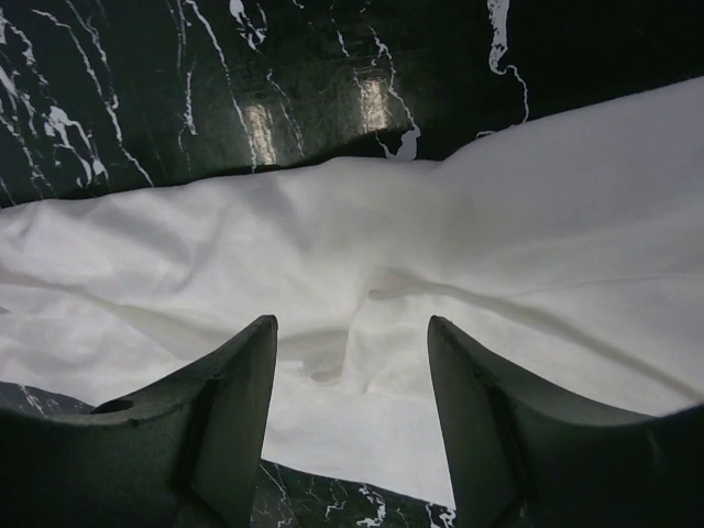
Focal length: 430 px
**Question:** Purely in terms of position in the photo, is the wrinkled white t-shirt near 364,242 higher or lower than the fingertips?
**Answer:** Higher.

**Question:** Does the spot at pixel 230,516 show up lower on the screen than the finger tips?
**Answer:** Yes.

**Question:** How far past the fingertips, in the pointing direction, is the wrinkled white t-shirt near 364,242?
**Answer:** 34 millimetres.

